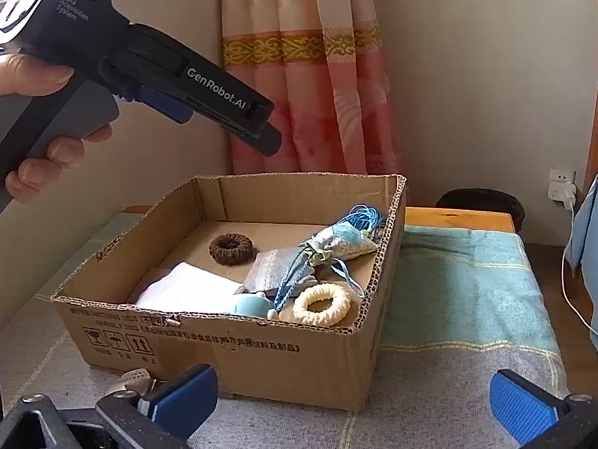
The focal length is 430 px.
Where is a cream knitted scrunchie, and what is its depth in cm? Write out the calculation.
Pixel: (327, 290)
Edge pixels: (296, 300), (348, 308)
Apparent size = √((348 - 296)² + (308 - 300)²) = 53 px
Actual size ≈ 4.3 cm
Depth = focal length × actual size / apparent size = 430 × 4.3 / 53 = 34.9 cm
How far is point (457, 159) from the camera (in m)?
1.228
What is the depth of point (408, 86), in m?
1.135
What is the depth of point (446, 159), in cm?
123.6
